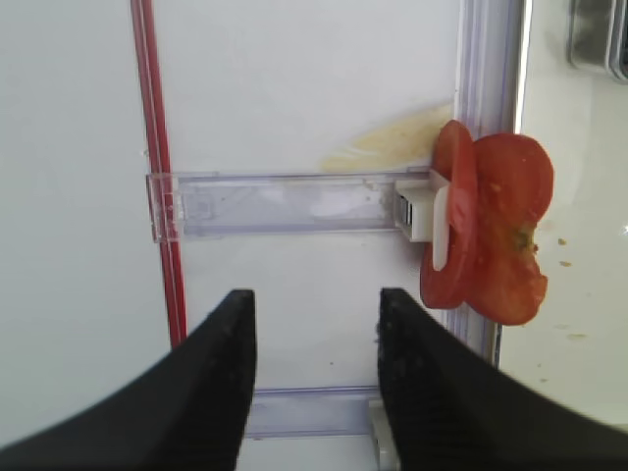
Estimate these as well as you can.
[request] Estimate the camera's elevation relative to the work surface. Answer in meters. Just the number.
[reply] 0.261
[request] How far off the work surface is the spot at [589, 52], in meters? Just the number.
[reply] 0.025
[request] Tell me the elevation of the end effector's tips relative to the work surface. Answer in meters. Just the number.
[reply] 0.153
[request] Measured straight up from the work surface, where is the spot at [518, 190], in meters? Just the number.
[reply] 0.056
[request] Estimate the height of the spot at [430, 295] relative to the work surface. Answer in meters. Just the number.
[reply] 0.041
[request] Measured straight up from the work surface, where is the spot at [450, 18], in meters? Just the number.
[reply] 0.000
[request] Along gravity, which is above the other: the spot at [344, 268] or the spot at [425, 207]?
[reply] spot at [425, 207]
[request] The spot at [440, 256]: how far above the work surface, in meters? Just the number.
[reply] 0.050
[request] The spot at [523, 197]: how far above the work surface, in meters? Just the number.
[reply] 0.059
